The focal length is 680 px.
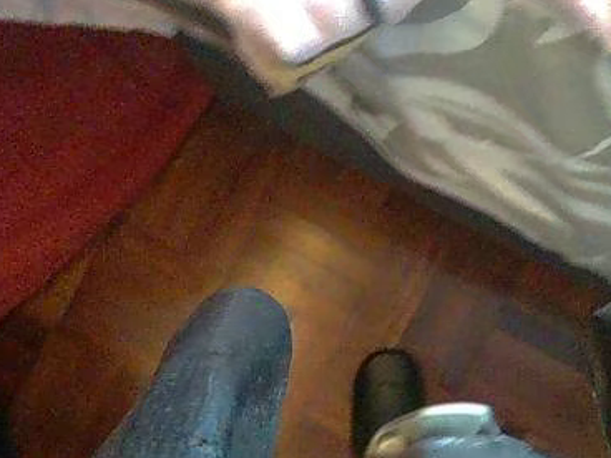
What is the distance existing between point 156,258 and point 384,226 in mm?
225

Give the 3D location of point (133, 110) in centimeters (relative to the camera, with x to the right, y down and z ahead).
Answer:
(-14.4, -9.9, 59.4)

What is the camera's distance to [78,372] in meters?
0.672

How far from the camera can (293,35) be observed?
237 millimetres

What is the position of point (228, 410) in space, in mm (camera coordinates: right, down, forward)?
(-8, 18, 67)

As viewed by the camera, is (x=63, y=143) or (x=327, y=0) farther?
(x=63, y=143)

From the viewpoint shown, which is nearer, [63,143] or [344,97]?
[344,97]

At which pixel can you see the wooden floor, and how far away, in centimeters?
(274, 258), 66.1 centimeters

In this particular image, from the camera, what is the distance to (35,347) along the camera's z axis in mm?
682

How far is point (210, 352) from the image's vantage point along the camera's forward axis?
3.00 inches

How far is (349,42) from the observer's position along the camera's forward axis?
0.807ft

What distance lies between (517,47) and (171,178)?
0.471 metres

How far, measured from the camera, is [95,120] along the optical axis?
0.564 metres

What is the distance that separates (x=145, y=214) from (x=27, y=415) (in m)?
0.228

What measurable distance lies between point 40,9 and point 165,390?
12.32 inches

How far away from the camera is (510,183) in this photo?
352mm

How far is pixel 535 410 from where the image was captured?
1.989 ft

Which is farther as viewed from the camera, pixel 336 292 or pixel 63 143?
pixel 336 292
